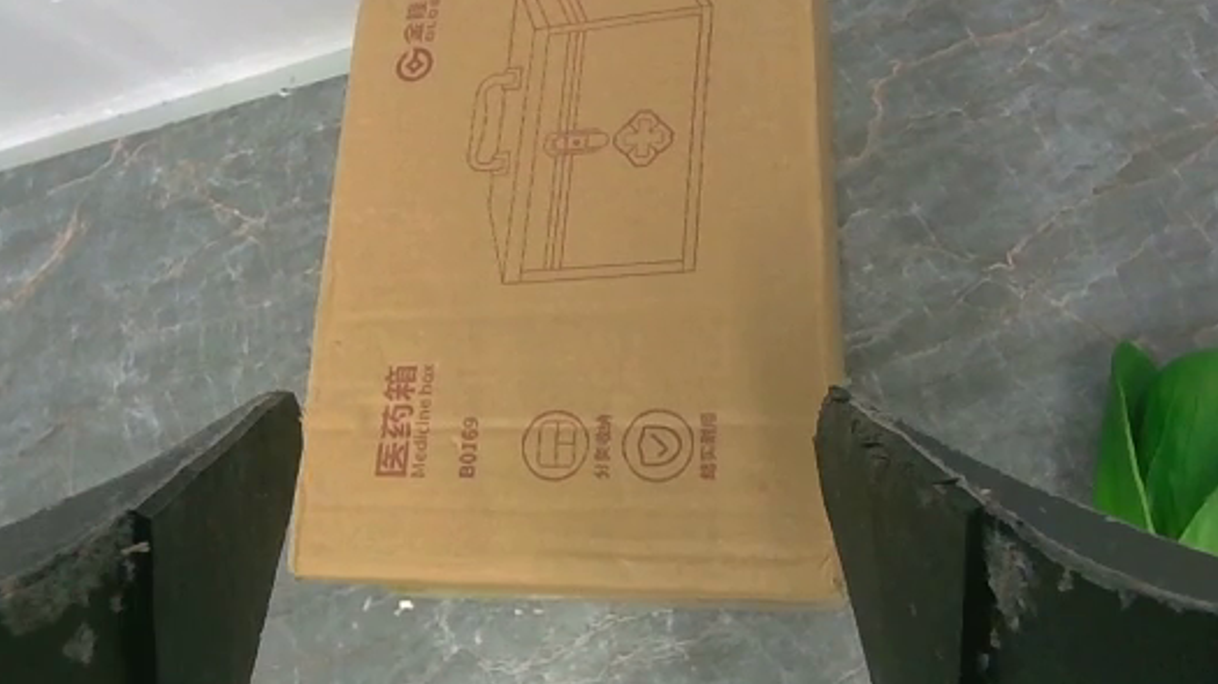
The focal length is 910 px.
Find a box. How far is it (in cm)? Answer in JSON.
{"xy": [576, 365], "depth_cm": 29.5}
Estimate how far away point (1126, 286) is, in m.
0.428
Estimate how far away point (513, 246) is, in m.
0.315
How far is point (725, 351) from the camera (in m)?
0.282
